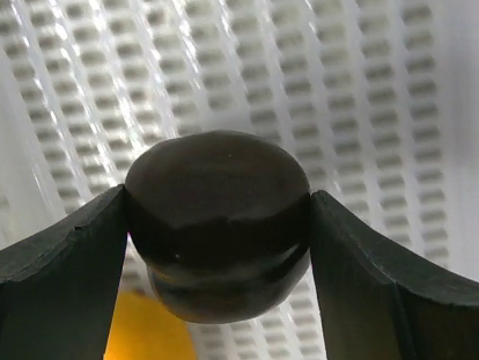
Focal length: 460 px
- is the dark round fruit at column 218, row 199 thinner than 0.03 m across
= No
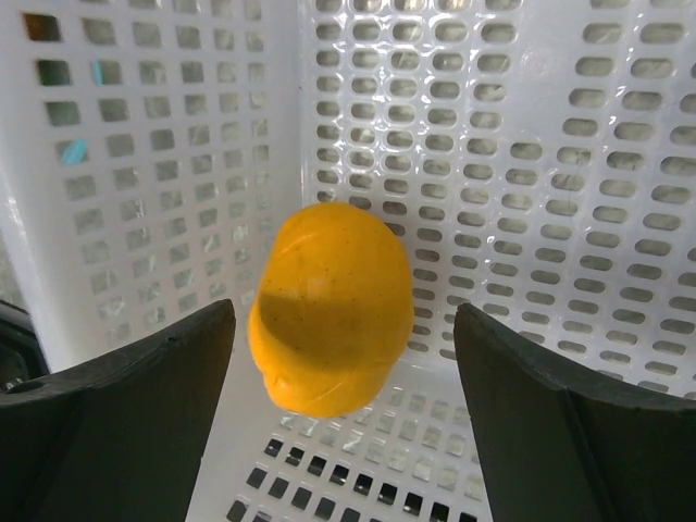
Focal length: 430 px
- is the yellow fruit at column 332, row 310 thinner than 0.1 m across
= Yes
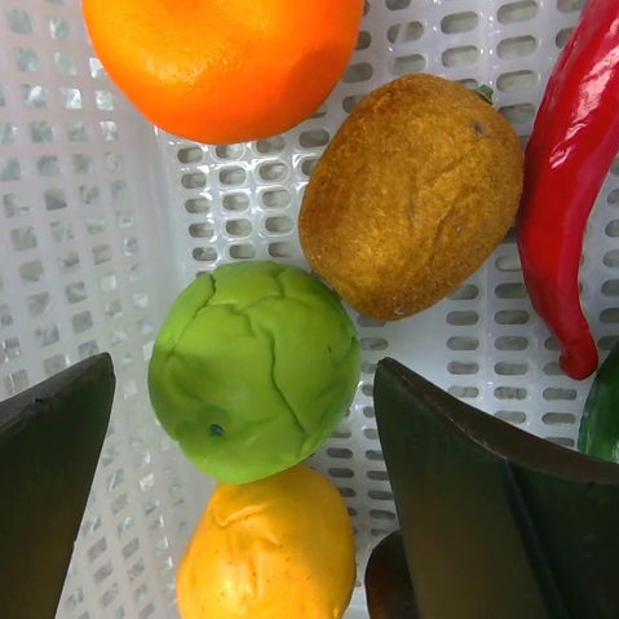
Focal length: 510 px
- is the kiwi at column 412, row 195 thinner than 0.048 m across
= No
